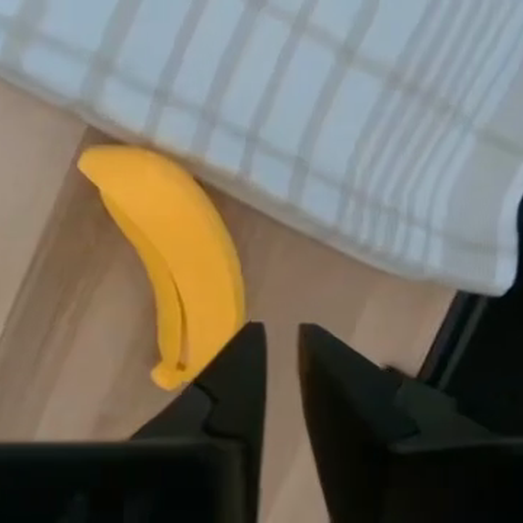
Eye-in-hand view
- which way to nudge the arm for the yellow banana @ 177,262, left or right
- Left
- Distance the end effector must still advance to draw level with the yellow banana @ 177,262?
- Approximately 6.1 centimeters
